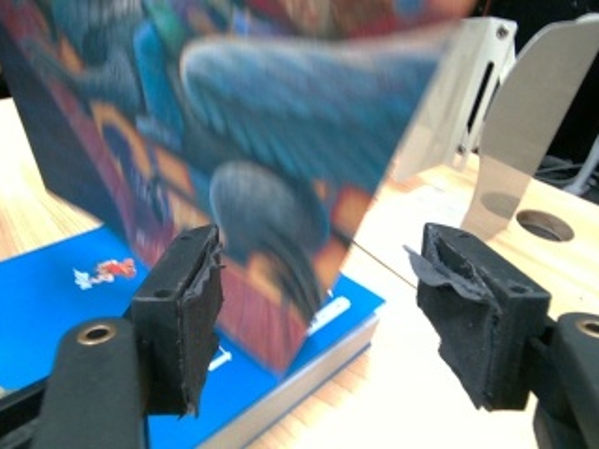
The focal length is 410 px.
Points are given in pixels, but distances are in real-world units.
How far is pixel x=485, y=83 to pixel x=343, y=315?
They're about 27.0cm apart.

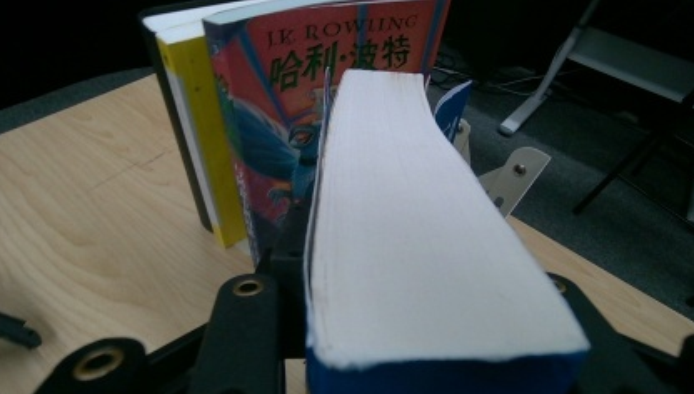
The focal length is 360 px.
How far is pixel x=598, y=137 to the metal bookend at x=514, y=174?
They're about 177.4cm apart.

